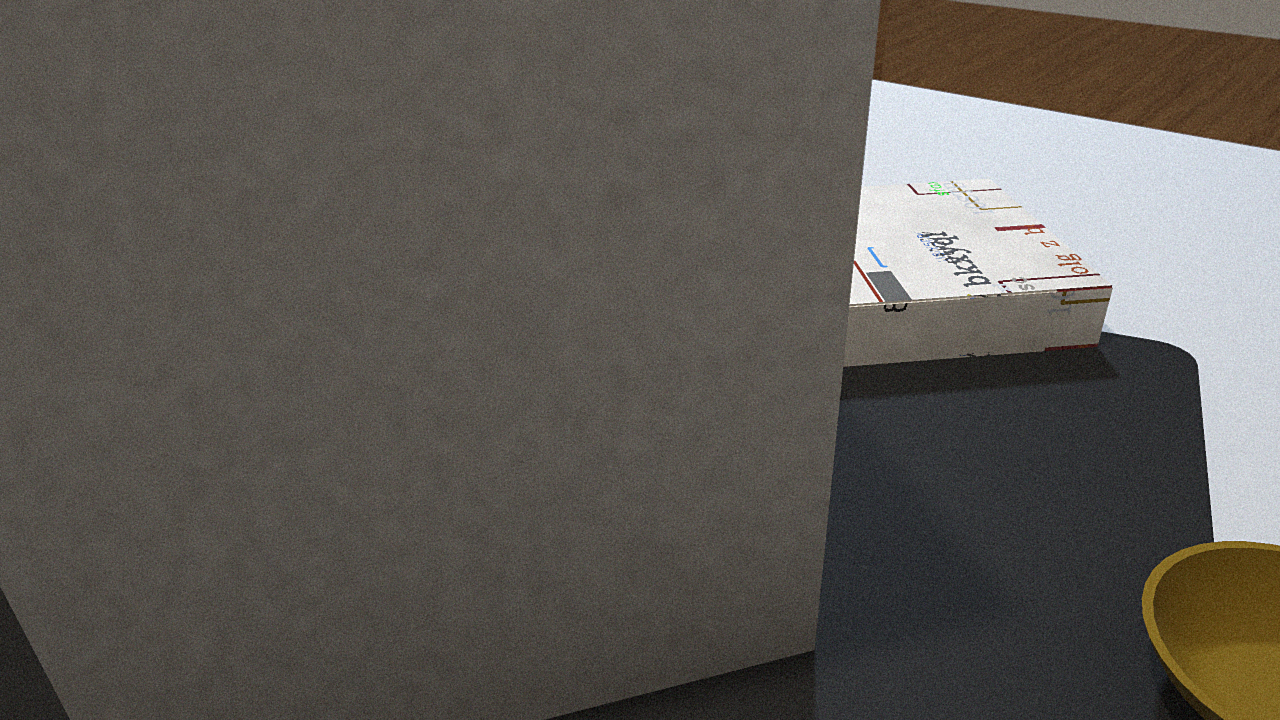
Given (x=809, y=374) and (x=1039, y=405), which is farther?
(x=1039, y=405)

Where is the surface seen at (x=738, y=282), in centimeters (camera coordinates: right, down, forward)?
(2.3, -1.8, 22.1)

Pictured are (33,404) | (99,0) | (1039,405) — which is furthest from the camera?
(1039,405)

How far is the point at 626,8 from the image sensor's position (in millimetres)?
182

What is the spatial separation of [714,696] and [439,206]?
0.173m

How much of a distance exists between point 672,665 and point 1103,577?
153 mm

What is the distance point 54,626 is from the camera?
21.6 centimetres

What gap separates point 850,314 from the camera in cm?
42.4

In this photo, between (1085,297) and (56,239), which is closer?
(56,239)

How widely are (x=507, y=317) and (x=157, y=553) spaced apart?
0.314ft

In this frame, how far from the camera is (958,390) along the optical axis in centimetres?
42.0

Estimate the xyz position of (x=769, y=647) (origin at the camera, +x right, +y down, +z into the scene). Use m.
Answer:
(0.040, 0.088, 0.291)

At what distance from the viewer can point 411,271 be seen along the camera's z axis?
0.197 meters

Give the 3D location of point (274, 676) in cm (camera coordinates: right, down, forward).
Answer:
(-9.3, 8.1, 24.2)

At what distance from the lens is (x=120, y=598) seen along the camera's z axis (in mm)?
217

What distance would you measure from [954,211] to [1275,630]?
270 millimetres

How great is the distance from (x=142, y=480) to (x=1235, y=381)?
1.418ft

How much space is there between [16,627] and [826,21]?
316 mm

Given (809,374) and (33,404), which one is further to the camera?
(809,374)

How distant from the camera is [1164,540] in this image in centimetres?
33.6

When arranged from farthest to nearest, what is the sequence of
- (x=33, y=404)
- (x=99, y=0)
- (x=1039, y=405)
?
(x=1039, y=405), (x=33, y=404), (x=99, y=0)

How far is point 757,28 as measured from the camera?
0.192 m

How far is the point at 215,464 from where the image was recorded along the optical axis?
0.207 m
